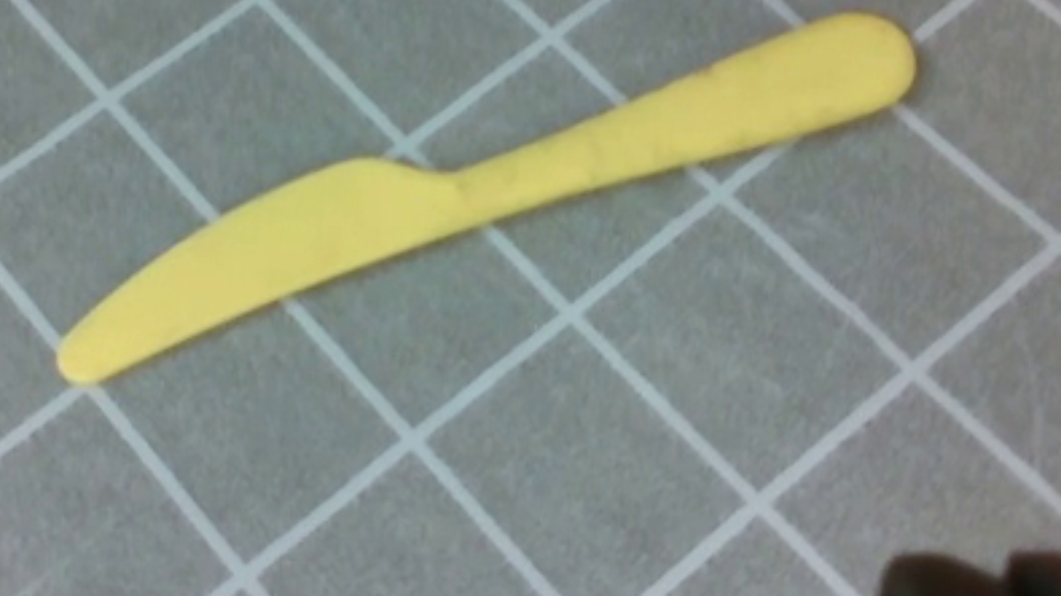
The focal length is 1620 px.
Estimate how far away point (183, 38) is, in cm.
34.6
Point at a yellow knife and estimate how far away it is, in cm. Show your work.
Position in the image: (353, 216)
Edge pixels: (85, 318), (902, 35)
Apparent span = sqrt((902 - 85)**2 + (318 - 35)**2) = 865 px
Real span ~ 17.2 cm
Depth = focal length * real span / apparent span = 1620 * 17.2 / 865 = 32.2 cm
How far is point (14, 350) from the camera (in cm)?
31.6
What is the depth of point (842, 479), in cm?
29.5
